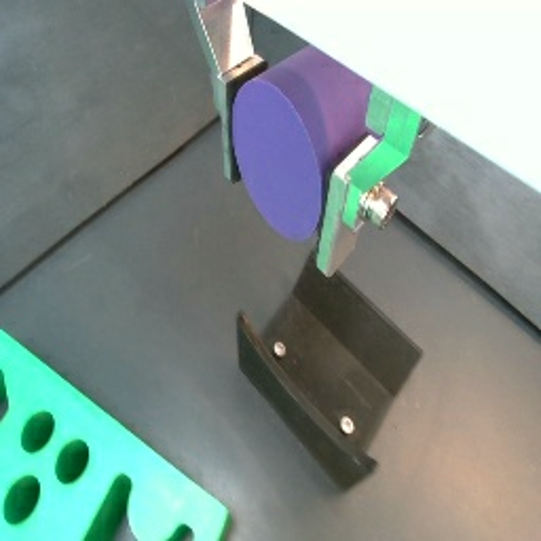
The point at <430, 311> to the point at <113, 113>, how far?
A: 7in
B: 15in
B
Work out how far the point at <225, 394> is from the camera's viewpoint.
A: 12in
B: 22in
A
For the point at <191, 349> and the point at <476, 85>, how much farther from the camera is the first?
A: 10in
B: 2in
C: 5in
D: 21in
A
Is the point at <326, 489> nearer to the camera than the point at <113, 113>, or the other way round?
A: the point at <113, 113>
B: the point at <326, 489>
B
